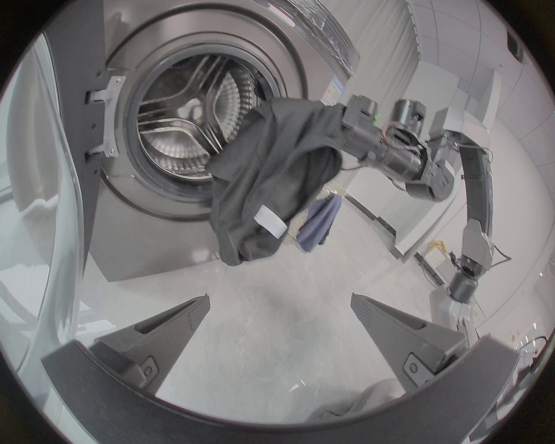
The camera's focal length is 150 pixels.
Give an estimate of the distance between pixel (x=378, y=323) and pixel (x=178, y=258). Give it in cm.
~49.9 cm

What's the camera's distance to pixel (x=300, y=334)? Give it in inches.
~17.8 in

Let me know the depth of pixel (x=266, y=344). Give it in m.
~0.385 m

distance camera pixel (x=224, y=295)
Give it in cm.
~45.5 cm

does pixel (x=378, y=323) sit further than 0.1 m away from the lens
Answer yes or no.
No

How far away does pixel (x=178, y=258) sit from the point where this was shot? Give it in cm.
~40.5 cm

